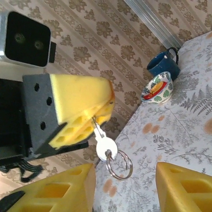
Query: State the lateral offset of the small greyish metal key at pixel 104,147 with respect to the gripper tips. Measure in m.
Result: 0.014 m to the left
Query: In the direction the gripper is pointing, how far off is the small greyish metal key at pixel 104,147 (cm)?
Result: roughly 2.5 cm
